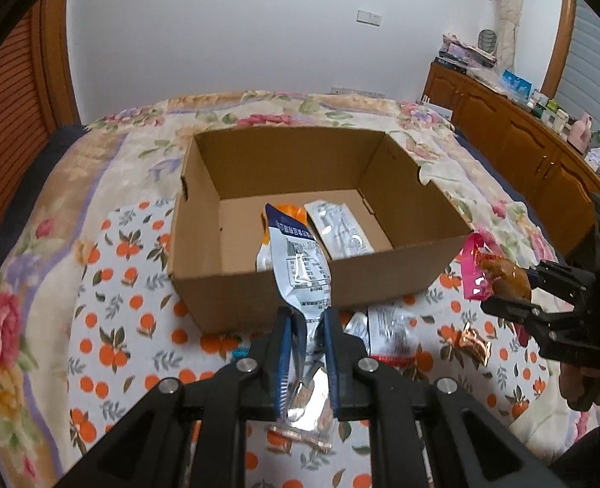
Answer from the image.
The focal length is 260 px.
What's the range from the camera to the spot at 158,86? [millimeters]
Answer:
about 1233 millimeters
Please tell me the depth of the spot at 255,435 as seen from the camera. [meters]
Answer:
about 0.200 meters
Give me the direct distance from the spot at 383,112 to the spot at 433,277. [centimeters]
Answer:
about 78.9 centimeters
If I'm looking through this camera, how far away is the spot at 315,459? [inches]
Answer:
about 7.4 inches
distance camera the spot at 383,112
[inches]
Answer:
about 33.7 inches
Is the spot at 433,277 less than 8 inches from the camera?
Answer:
no
